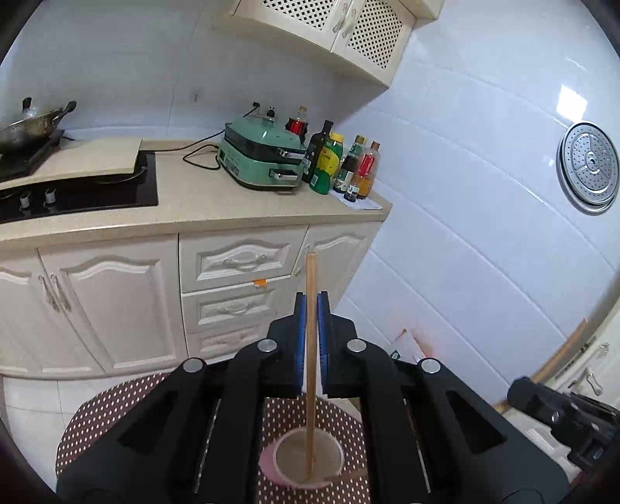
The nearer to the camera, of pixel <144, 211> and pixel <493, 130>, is pixel <144, 211>.
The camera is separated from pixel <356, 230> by 0.933 m.
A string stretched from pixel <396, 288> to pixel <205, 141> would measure 1.040 m.
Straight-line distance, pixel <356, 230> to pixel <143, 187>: 0.761 m.
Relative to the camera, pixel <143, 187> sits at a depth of 0.525 m.
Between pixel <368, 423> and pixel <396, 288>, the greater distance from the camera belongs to pixel <396, 288>.
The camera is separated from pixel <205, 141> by 0.889 m.
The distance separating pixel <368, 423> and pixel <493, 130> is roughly 0.929 m.
